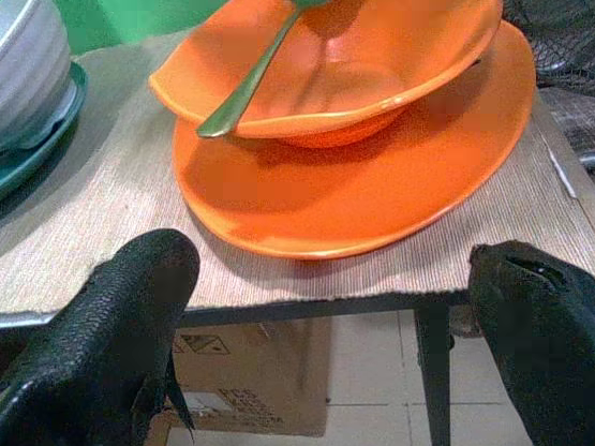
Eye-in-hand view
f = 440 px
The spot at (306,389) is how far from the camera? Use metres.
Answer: Around 0.665 m.
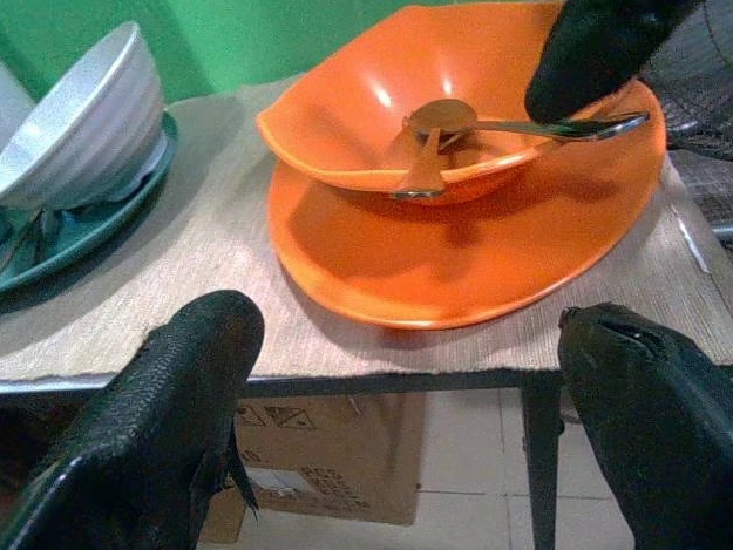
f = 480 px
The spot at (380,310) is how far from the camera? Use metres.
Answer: Around 0.198 m.
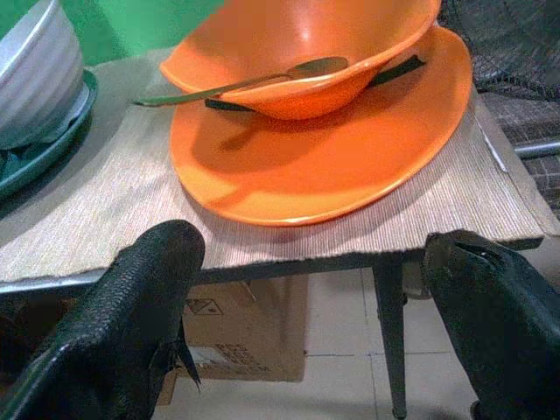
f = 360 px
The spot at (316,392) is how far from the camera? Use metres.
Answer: Around 0.727 m.
